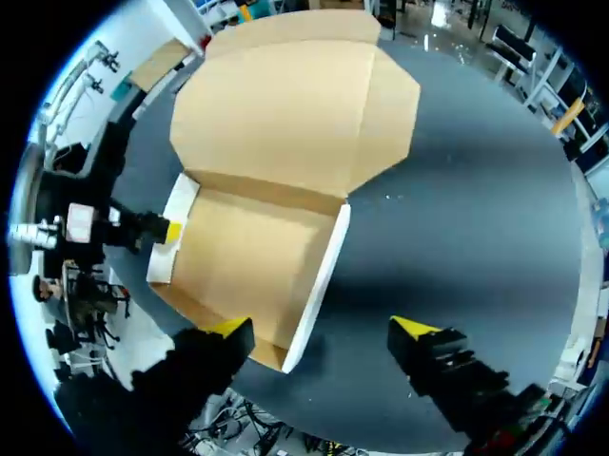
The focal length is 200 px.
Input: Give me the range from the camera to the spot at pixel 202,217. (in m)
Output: 0.22 metres.
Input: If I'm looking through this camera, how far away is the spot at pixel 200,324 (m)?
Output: 0.16 metres.
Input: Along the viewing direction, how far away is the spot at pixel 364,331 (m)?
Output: 0.17 metres.
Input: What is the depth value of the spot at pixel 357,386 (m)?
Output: 0.16 metres.
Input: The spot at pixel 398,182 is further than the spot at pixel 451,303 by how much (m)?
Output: 0.03 metres.
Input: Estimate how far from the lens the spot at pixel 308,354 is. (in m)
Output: 0.17 metres.
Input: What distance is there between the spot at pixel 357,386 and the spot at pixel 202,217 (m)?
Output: 0.26 metres.
